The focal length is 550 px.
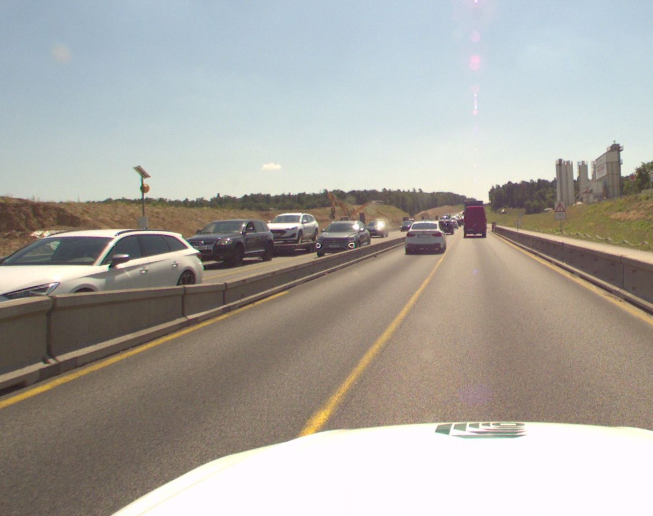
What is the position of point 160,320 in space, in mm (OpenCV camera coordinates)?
(-2122, 814, 8486)

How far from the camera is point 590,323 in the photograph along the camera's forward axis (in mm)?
7268

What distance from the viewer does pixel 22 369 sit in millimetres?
6212

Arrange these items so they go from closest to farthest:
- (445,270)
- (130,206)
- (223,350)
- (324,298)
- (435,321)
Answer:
(223,350)
(435,321)
(324,298)
(445,270)
(130,206)

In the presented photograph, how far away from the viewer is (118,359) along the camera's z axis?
282 inches

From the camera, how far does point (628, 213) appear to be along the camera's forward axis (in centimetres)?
4597

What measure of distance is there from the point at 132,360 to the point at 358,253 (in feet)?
47.8

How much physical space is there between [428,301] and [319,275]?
5.87 meters

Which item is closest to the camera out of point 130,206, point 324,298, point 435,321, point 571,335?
point 571,335

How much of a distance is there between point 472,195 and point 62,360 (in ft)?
227

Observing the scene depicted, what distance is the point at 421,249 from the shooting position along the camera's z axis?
80.8ft

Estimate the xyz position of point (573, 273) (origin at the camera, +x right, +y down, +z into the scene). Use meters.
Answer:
(6.75, 0.48, 13.91)

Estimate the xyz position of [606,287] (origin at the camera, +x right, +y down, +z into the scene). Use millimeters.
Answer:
(5750, 649, 10324)

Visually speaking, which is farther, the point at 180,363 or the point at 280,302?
the point at 280,302

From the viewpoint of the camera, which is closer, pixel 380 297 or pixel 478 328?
pixel 478 328

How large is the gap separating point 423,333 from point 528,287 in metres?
5.31

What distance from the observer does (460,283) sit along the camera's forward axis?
12946 millimetres

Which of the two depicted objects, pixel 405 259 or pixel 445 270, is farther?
pixel 405 259

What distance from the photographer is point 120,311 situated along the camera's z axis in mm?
7658

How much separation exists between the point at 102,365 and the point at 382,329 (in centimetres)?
326

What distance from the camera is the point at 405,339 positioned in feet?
23.2

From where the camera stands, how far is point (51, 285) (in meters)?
8.86

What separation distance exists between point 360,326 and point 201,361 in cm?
229
